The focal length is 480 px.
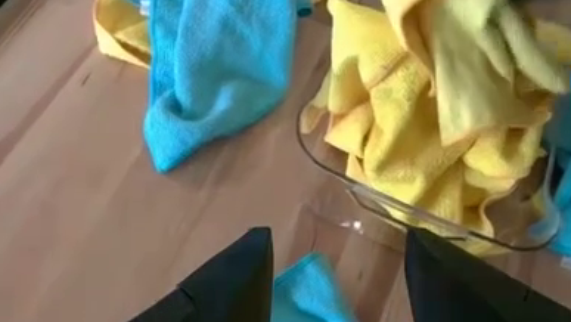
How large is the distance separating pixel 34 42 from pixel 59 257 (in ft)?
0.64

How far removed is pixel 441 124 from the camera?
0.32 metres

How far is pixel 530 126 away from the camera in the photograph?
1.079 feet

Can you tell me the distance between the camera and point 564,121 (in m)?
0.37

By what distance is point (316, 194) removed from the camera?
383 millimetres

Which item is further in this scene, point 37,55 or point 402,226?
point 37,55

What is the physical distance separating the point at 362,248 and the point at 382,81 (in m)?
0.13

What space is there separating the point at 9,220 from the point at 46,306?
0.235 ft

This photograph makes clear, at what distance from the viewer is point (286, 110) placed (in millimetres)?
414

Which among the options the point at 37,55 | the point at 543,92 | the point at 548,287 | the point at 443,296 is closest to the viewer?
the point at 443,296

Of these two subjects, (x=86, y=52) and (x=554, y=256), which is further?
(x=86, y=52)

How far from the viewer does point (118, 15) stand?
16.52 inches

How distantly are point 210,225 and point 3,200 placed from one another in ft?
0.51

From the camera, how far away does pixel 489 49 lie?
287 millimetres

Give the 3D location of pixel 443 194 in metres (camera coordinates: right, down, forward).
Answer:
(0.115, 0.024, 0.343)

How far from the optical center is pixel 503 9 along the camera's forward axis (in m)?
0.28

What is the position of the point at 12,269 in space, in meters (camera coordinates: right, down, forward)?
(-0.194, 0.077, 0.342)

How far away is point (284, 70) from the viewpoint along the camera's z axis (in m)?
0.41

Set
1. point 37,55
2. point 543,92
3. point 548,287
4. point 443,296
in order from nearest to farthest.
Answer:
point 443,296 → point 543,92 → point 548,287 → point 37,55

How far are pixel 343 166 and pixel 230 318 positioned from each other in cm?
33.4

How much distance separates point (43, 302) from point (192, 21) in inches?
9.43

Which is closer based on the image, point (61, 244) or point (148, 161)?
point (61, 244)

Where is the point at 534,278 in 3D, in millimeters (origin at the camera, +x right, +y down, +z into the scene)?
(197, 93, 367)
